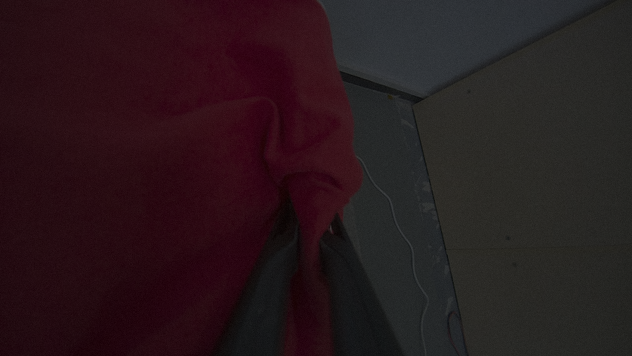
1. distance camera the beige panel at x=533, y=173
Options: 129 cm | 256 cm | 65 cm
65 cm
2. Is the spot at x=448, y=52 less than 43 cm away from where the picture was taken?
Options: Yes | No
No
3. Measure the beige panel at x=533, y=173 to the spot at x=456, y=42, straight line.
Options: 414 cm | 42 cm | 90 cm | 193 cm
42 cm
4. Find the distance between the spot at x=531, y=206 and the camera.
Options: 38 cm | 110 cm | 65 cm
65 cm
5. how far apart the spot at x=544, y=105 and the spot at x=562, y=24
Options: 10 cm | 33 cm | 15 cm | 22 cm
22 cm
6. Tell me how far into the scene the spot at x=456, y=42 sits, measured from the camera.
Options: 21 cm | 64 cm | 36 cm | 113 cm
64 cm
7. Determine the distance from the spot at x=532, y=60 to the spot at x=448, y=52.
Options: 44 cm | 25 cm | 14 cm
25 cm
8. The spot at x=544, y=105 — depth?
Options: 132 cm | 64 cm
64 cm
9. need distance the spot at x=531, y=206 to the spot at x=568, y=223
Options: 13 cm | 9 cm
9 cm
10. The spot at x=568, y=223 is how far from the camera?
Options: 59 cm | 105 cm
59 cm
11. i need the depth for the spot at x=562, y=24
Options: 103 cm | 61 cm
61 cm
